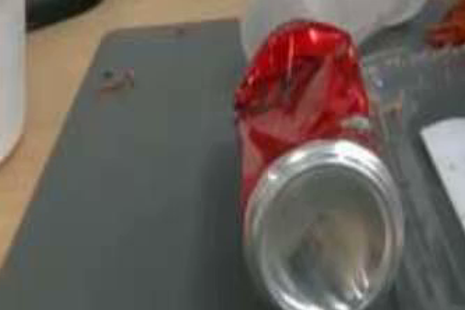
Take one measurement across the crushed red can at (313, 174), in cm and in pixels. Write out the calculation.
True size ≈ 5.0 cm
Opposite edges: (242, 178), (388, 170)
Apparent size = sqrt((388 - 242)^2 + (178 - 170)^2) = 146 px
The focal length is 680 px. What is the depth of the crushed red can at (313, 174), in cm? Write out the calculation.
Distance = focal length * true size / apparent size = 680 * 5.0 / 146 = 23.3 cm
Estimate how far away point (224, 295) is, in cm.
27.5
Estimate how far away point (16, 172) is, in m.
0.40
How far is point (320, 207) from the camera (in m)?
0.23
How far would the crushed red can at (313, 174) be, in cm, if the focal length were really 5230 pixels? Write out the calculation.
Distance = focal length * true size / apparent size = 5230 * 5.0 / 146 = 179.1 cm
